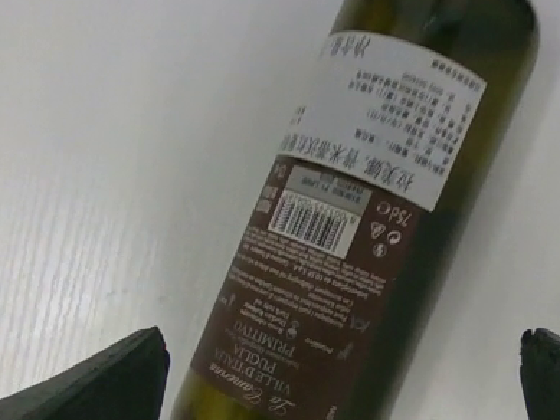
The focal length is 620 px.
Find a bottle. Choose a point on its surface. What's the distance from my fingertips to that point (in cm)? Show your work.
Where the fingertips would meet: pixel (341, 341), depth ≈ 15.0 cm
Bottle: pixel (425, 56), depth ≈ 19.4 cm
Ahead = object depth − fingertip depth = 19.4 − 15.0 = 4.4 cm
Right of the fingertips ≈ 2.6 cm
Down from the fingertips ≈ -8.4 cm
Straight-line distance = √(ahead² + right² + down²) = √(4.4² + 2.6² + (-8.4)²) = 9.8 cm
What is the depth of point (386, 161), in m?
0.192
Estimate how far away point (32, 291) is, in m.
0.260
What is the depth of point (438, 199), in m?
0.197
